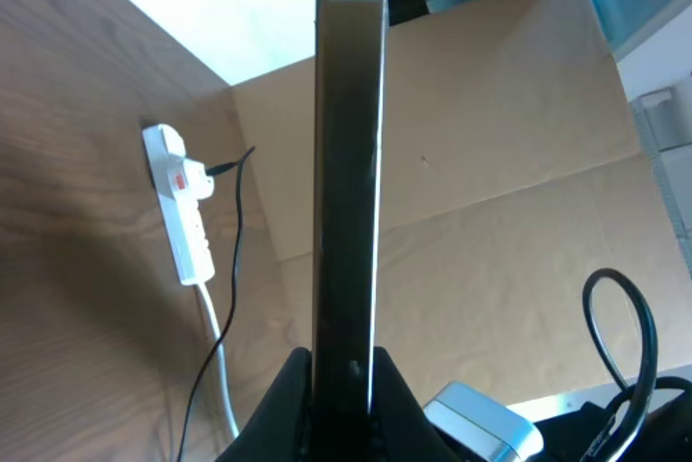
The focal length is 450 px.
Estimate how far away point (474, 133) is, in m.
0.91
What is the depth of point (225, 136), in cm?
88.4
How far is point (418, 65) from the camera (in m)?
0.93
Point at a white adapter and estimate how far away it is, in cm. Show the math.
Location: (183, 183)
Edge pixels: (168, 125), (209, 279)
Apparent size = √((209 - 168)² + (279 - 125)²) = 159 px
Actual size ≈ 20.5 cm
Depth = focal length · actual size / apparent size = 450 · 20.5 / 159 = 58.0 cm
